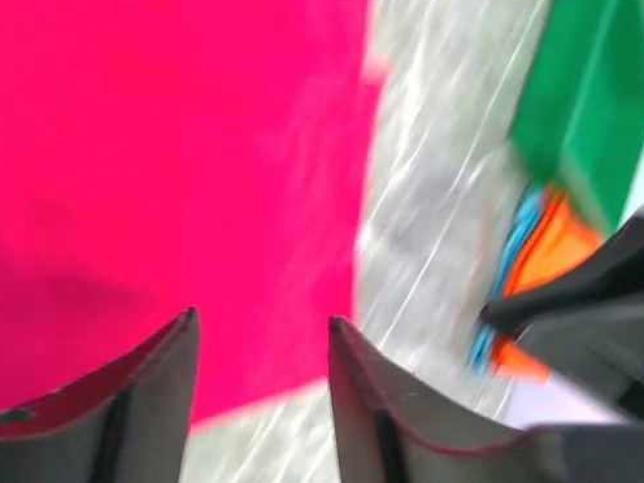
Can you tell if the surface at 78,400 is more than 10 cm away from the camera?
Nope
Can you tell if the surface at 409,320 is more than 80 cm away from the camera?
Nope
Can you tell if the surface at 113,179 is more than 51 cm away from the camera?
Nope
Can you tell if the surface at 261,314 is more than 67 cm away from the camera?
Nope
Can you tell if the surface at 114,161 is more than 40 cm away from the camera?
Nope
